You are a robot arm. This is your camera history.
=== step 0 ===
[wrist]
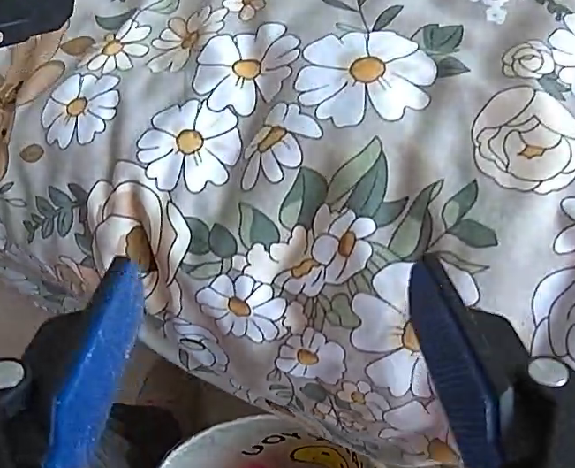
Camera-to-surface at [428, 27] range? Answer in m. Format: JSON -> {"answer_m": 0.318}
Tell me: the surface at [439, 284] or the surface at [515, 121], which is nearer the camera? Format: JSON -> {"answer": "surface at [439, 284]"}
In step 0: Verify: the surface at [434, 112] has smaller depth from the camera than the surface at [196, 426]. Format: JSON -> {"answer": true}
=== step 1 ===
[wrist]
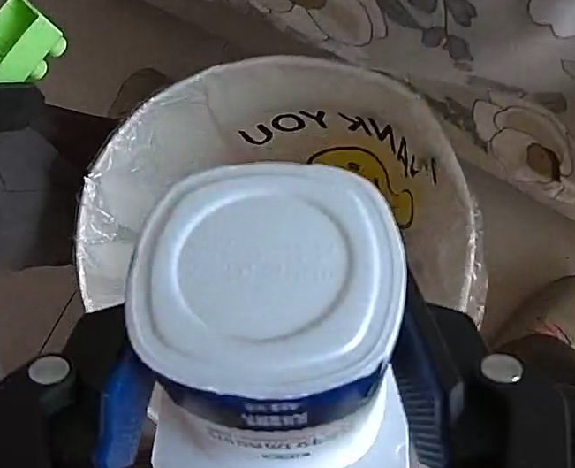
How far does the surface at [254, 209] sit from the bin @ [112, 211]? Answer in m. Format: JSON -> {"answer_m": 0.293}
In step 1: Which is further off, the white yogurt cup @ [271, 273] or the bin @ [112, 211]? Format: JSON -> {"answer": "bin"}
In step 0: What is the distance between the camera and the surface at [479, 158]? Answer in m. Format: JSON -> {"answer_m": 0.265}
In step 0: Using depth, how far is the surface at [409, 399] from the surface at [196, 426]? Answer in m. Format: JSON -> {"answer_m": 0.572}
